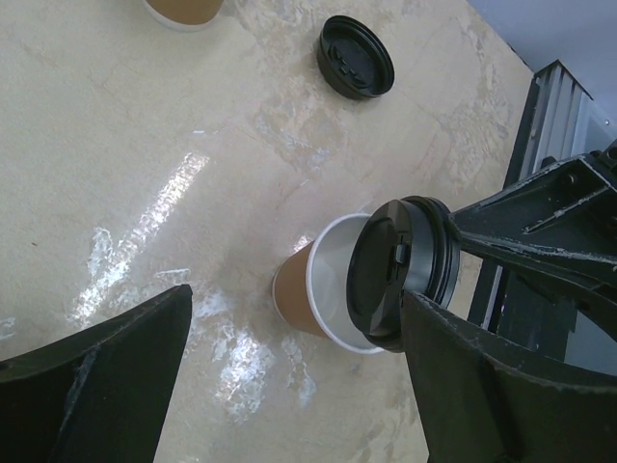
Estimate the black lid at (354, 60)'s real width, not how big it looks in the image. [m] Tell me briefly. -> 0.088 metres, roughly.
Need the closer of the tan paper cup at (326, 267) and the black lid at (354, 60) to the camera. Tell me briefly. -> The tan paper cup is closer.
